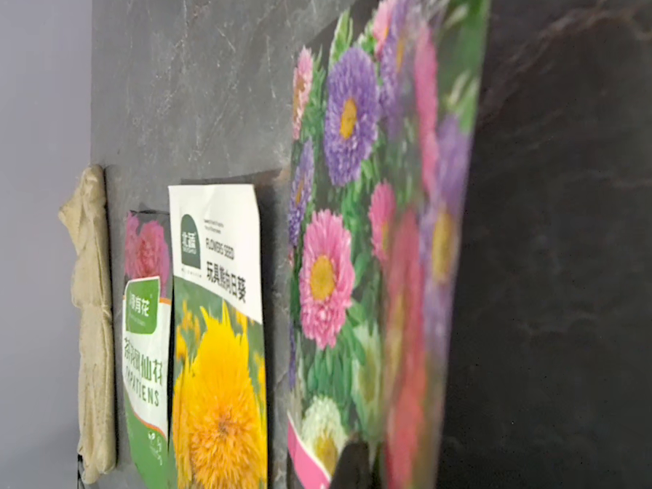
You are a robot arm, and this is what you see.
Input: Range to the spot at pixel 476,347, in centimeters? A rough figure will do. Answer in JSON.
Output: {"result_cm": 9}
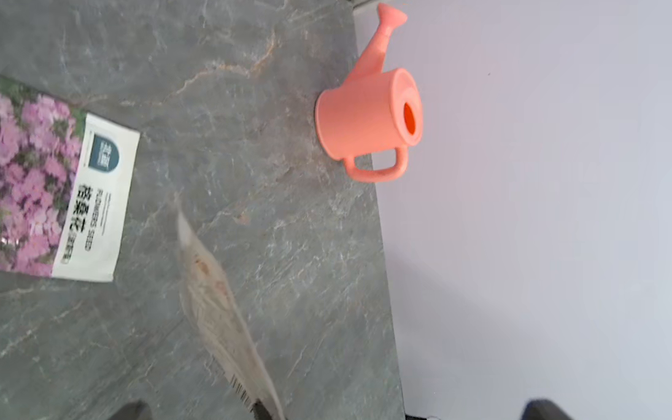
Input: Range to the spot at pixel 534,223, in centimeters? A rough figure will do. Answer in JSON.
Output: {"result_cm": 64}
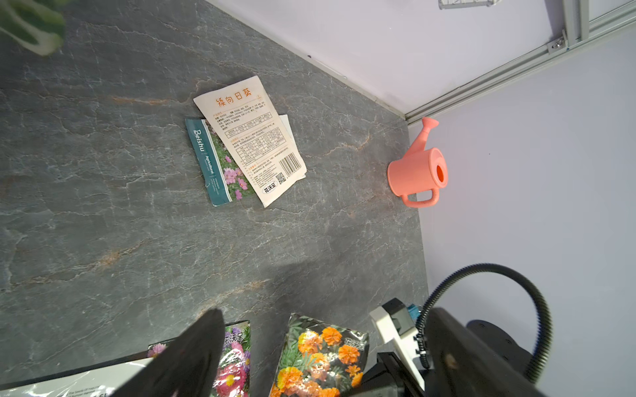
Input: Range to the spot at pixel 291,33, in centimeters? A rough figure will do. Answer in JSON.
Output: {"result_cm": 43}
